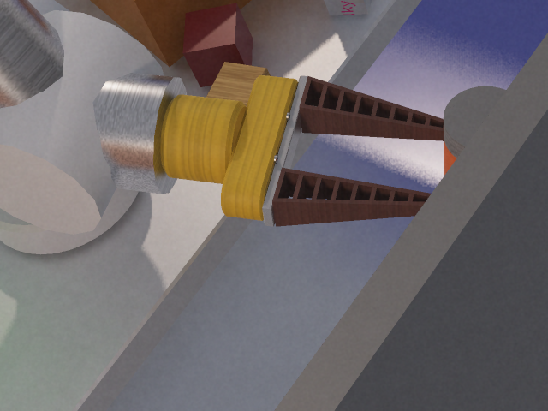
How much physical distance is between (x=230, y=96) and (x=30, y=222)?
185mm

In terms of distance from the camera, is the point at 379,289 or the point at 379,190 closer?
the point at 379,289

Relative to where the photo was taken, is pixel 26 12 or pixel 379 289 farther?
pixel 26 12

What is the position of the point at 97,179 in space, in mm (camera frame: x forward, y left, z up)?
(953, 106, 16)

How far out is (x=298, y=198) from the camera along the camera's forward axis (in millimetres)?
932

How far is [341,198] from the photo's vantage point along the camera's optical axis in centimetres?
94.7

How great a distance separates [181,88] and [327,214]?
0.131 metres

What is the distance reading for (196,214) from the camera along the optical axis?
1.109 m

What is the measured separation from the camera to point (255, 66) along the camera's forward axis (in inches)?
44.37

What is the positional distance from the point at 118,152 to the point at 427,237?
15.37 inches

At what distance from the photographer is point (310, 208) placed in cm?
93.1

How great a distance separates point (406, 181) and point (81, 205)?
1002 mm

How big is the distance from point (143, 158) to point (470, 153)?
37.1 centimetres

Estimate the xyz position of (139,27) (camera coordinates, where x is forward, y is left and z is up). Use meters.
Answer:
(1.189, 0.100, 0.133)

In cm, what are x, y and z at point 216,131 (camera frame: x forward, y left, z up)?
(95.0, 3.4, 4.4)

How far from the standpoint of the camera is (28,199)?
0.985 metres

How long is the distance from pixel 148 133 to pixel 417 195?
0.164m

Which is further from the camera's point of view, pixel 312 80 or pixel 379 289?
pixel 312 80

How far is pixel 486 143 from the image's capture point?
2.013 feet

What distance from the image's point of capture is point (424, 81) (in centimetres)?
200.8

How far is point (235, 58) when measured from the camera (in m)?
1.151
